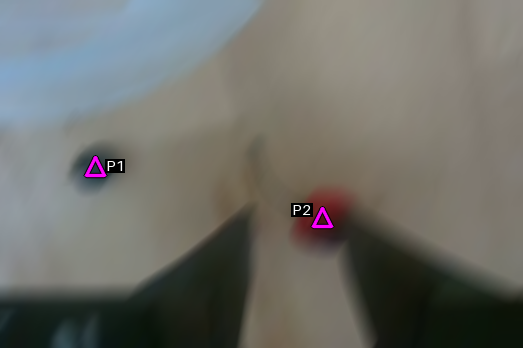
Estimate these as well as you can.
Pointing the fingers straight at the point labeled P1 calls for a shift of 0.079 metres to the left and 0.015 metres up.
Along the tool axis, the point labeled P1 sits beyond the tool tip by 0.019 metres.
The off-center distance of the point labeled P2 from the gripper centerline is 0.008 metres to the right.
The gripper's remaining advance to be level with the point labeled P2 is 0.007 metres.
